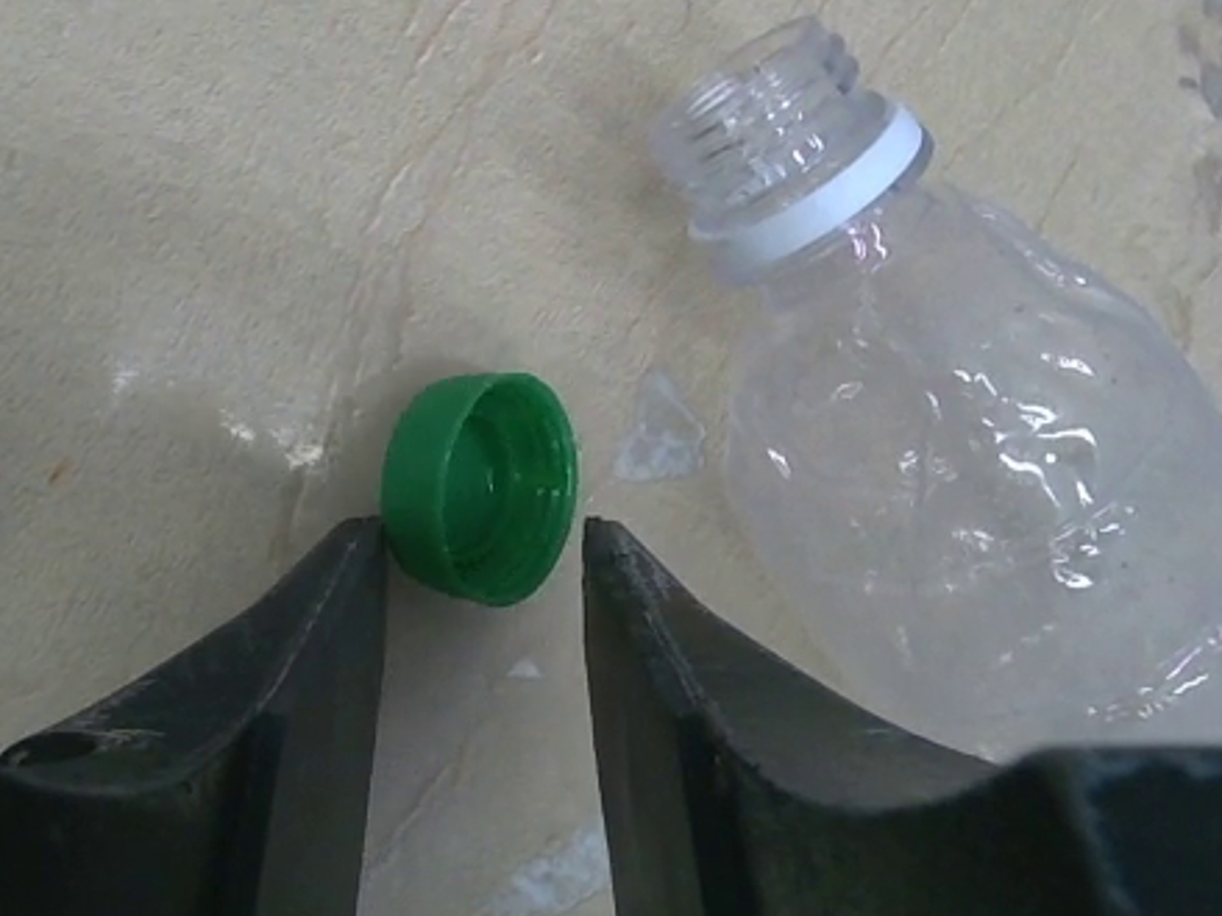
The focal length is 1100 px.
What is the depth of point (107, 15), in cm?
13.5
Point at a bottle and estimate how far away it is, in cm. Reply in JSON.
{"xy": [986, 480], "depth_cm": 13.5}
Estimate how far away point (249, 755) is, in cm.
7.3
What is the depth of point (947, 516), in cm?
13.9
